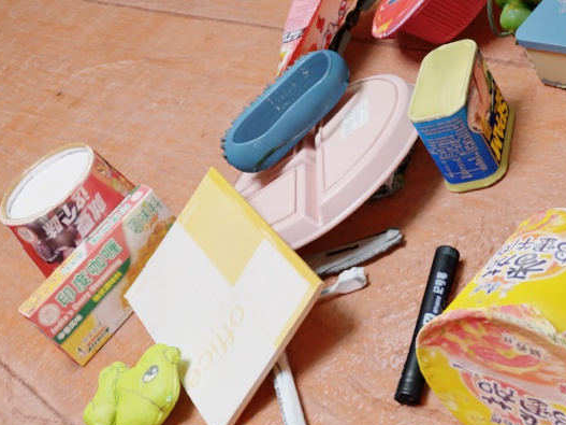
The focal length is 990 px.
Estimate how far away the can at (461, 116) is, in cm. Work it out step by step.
Edges: (428, 53), (496, 182)
True size across the line of sight ≈ 12.2 cm
Size in the image = √((496 − 428)² + (182 − 53)²) = 146 px
Distance from the camera = focal length × true size / size in the image = 990 × 12.2 / 146 = 82.7 cm
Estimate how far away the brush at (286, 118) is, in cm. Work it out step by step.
Edges: (341, 55), (232, 166)
True size across the line of sight ≈ 14.1 cm
Size in the image = √((341 − 232)² + (166 − 55)²) = 156 px
Distance from the camera = focal length × true size / size in the image = 990 × 14.1 / 156 = 89.5 cm
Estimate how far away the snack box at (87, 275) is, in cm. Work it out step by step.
Edges: (168, 207), (47, 339)
True size across the line of sight ≈ 16.4 cm
Size in the image = √((168 − 47)² + (339 − 207)²) = 179 px
Distance from the camera = focal length × true size / size in the image = 990 × 16.4 / 179 = 90.7 cm
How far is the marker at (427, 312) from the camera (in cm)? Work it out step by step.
Edges: (450, 247), (406, 405)
True size across the line of sight ≈ 12.0 cm
Size in the image = √((450 − 406)² + (405 − 247)²) = 164 px
Distance from the camera = focal length × true size / size in the image = 990 × 12.0 / 164 = 72.4 cm
